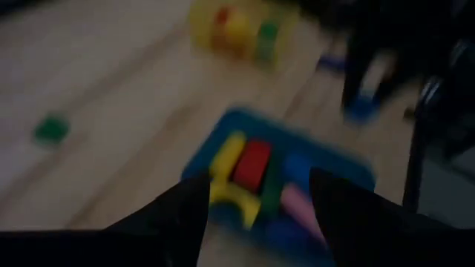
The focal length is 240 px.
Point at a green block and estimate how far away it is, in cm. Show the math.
Pixel: (52, 130)
Endpoints: (45, 143), (58, 116)
Span in pixels = sqrt((58 - 45)^2 + (143 - 116)^2) = 30 px
Real span ≈ 4.2 cm
Distance = focal length * real span / span in pixels = 240 * 4.2 / 30 = 33.6 cm
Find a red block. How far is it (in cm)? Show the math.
Pixel: (251, 166)
Endpoints: (243, 187), (261, 142)
Span in pixels = sqrt((261 - 243)^2 + (187 - 142)^2) = 48 px
Real span ≈ 6.0 cm
Distance = focal length * real span / span in pixels = 240 * 6.0 / 48 = 30.0 cm
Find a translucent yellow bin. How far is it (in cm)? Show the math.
Pixel: (240, 28)
Endpoints: (189, 17), (288, 37)
Span in pixels = sqrt((288 - 189)^2 + (37 - 17)^2) = 101 px
Real span ≈ 18.7 cm
Distance = focal length * real span / span in pixels = 240 * 18.7 / 101 = 44.4 cm
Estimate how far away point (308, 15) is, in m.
0.574
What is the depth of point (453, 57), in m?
0.227
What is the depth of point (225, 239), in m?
0.274
